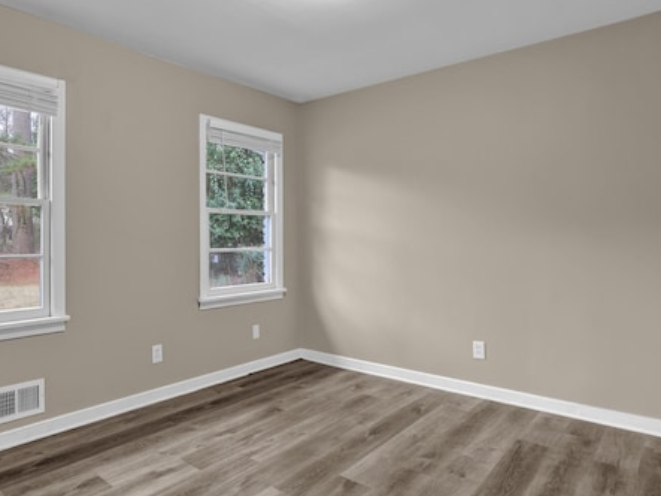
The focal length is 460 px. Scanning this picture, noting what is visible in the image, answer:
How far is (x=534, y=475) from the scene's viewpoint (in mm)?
2511

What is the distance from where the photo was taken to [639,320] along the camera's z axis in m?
3.15

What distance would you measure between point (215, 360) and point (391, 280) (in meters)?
1.67

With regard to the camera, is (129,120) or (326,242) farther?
(326,242)

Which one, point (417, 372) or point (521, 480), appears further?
point (417, 372)

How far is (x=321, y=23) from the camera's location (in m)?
3.03

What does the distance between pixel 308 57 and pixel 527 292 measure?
2391 mm

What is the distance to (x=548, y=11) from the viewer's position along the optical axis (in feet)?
9.83

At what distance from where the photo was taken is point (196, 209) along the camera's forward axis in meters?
3.67

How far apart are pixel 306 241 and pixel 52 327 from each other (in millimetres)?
2528

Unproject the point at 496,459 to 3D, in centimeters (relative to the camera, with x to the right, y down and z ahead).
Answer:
(90, 117, 268)

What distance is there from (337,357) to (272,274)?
102cm

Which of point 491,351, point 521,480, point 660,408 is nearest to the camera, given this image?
point 521,480

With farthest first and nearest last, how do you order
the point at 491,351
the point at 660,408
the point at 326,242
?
the point at 326,242, the point at 491,351, the point at 660,408

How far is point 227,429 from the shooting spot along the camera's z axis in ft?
9.60

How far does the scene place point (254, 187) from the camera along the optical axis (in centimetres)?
437

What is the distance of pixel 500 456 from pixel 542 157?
79.6 inches

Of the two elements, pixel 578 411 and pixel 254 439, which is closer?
pixel 254 439

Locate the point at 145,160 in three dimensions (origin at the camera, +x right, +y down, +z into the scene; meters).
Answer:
(-1.37, -0.64, 3.30)

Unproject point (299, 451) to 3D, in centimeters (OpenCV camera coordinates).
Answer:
(-19, 118, 267)

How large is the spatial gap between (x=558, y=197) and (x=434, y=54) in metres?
1.38

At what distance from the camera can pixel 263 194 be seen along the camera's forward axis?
4.48m

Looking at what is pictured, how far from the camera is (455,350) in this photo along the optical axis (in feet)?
12.6
